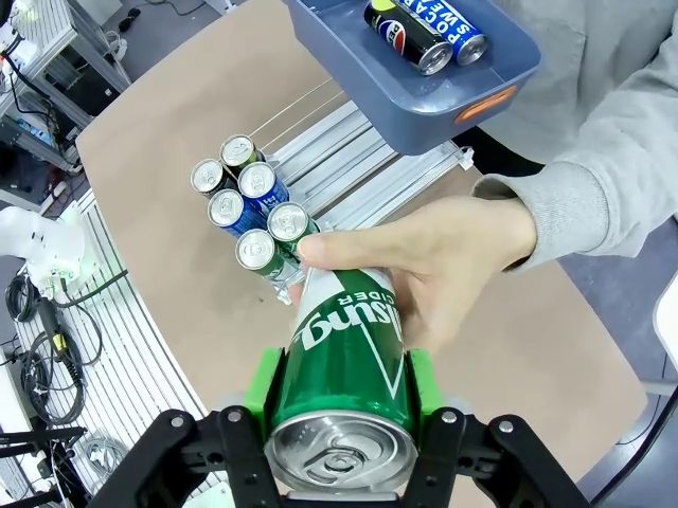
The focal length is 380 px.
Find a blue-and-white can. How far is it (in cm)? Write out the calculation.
Location: (260, 184)
Opposite edges: (246, 198), (276, 177)
Apparent span = sqrt((276 - 246)**2 + (198 - 177)**2) = 37 px
Physical span ~ 4.8 cm
Depth = focal length * physical span / apparent span = 380 * 4.8 / 37 = 49.3 cm
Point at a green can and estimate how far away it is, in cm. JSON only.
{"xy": [342, 422], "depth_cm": 9.6}
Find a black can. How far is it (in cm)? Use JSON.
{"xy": [422, 47], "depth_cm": 36.0}
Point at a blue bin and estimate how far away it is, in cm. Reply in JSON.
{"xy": [417, 115], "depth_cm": 31.7}
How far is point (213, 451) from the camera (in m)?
0.093
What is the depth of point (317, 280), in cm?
16.7
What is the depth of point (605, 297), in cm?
136.3
